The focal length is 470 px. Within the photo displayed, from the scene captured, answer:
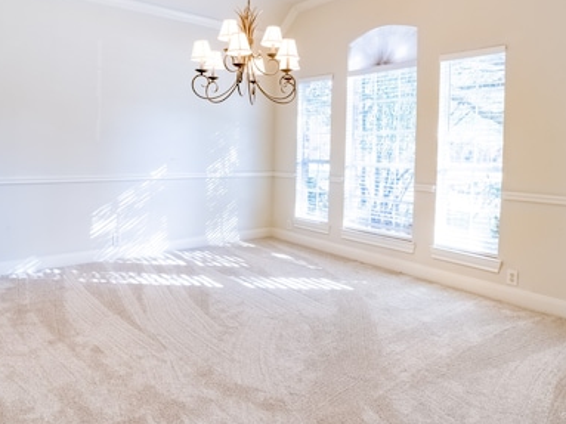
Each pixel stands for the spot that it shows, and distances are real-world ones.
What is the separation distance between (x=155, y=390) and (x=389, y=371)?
4.27 feet

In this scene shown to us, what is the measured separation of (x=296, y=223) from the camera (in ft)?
20.4

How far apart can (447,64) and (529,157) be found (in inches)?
44.4

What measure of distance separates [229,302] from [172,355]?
104 centimetres

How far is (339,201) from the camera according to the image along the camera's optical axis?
18.4 ft

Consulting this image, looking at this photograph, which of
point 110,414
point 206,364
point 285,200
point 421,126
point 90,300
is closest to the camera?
point 110,414

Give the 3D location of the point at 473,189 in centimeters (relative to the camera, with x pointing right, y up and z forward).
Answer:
(169, 21, 438)

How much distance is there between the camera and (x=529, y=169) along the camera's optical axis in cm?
397

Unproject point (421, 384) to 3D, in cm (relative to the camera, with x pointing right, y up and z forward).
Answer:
(73, -92, 264)

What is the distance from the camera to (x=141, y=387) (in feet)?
7.95

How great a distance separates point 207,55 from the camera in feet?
10.4

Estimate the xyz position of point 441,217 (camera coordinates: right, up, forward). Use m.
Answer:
(1.48, -0.05, 4.62)

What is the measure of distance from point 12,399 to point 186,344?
1.03m

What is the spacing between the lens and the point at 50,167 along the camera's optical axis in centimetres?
444

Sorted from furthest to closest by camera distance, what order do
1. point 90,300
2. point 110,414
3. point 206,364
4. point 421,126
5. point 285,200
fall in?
1. point 285,200
2. point 421,126
3. point 90,300
4. point 206,364
5. point 110,414

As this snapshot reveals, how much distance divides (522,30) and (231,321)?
3274 mm

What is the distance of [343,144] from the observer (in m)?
5.50

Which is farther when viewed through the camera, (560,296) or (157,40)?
(157,40)

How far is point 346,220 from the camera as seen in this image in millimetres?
5569

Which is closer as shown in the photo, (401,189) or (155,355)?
(155,355)

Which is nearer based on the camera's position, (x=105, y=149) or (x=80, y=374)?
(x=80, y=374)

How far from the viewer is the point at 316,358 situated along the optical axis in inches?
114

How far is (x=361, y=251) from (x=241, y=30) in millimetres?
2980
